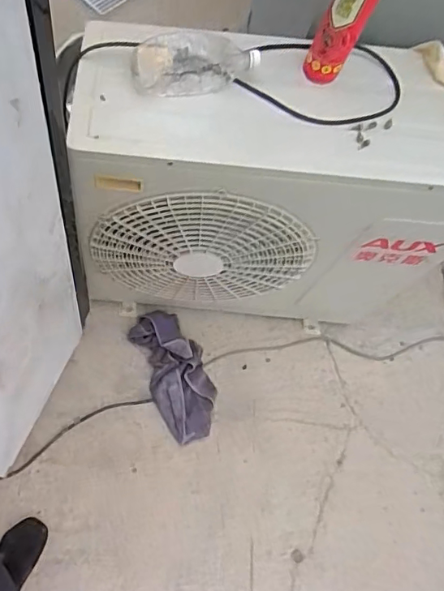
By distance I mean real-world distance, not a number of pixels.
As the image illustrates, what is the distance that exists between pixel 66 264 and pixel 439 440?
1.166 metres

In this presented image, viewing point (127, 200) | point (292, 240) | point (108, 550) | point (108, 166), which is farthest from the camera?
point (108, 550)

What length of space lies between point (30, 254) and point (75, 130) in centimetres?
22.9

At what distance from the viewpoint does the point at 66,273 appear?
960 millimetres

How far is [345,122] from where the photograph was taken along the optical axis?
0.933m

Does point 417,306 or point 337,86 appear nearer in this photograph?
point 337,86

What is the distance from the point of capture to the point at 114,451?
1.272 meters

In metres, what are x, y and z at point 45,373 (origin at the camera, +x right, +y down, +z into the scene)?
(-0.418, 0.183, 1.081)

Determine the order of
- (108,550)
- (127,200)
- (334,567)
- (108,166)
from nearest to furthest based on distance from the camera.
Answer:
(108,166), (127,200), (108,550), (334,567)

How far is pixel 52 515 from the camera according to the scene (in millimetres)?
1179

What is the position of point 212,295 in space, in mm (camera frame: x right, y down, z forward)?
(-41, 4, 1335)

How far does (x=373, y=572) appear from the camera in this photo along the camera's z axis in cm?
132.4

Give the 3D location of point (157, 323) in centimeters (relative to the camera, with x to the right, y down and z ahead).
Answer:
(-19.7, 8.2, 139.8)

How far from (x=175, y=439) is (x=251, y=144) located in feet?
2.646

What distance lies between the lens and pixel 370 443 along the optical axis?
145.5 centimetres

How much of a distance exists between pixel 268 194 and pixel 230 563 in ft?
3.030

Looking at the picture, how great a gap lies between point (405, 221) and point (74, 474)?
966 millimetres

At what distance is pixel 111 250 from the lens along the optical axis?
42.93 inches

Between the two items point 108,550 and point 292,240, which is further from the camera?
point 108,550

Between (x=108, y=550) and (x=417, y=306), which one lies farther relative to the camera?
(x=417, y=306)

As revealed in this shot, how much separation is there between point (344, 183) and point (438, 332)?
3.011 feet

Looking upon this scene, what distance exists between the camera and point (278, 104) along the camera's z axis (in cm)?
91.1

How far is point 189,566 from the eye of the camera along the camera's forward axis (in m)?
1.219
